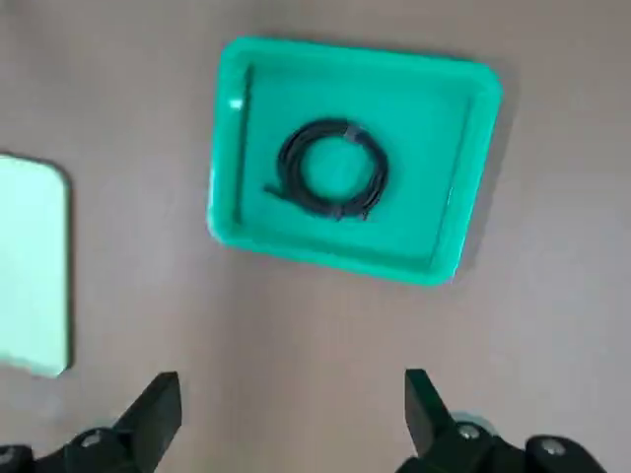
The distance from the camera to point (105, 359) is 66.3 cm.
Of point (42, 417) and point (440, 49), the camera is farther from point (42, 417).
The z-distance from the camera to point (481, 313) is 50.7 cm.
